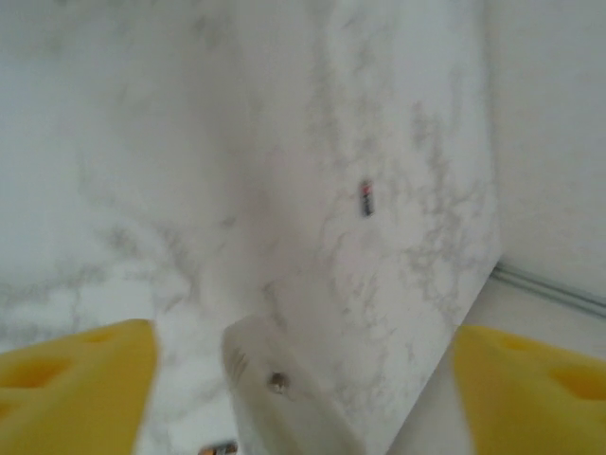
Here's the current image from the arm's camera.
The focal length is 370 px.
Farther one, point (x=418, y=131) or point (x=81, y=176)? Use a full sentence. From the camera's viewpoint, the farther of point (x=418, y=131) and point (x=81, y=176) is point (x=418, y=131).
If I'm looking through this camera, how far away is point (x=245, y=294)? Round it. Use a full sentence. The depth at point (x=245, y=294) is 33 cm.
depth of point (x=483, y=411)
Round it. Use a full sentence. Along the camera's viewing axis, point (x=483, y=411) is 8 cm out.
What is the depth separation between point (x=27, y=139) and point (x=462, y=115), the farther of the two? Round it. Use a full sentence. Seen from the camera, point (x=462, y=115) lies further off than point (x=27, y=139) by about 33 cm.
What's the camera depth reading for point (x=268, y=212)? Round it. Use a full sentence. Point (x=268, y=212) appears at a camera distance of 33 cm.
